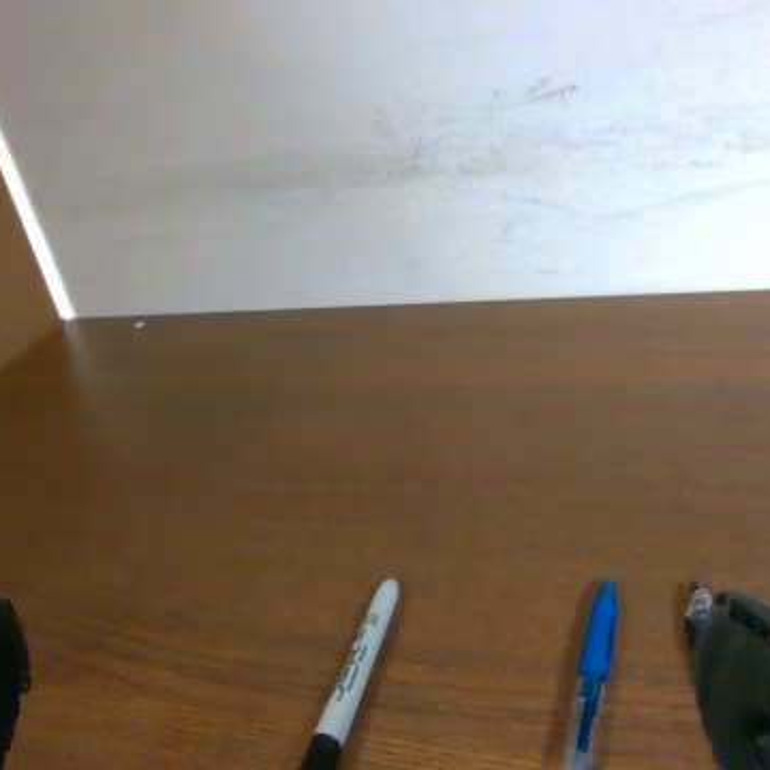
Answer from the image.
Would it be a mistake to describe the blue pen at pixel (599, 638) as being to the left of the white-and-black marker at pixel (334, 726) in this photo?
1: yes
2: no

1: yes

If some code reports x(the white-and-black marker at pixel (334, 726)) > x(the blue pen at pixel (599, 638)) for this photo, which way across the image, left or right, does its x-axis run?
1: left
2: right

1: left

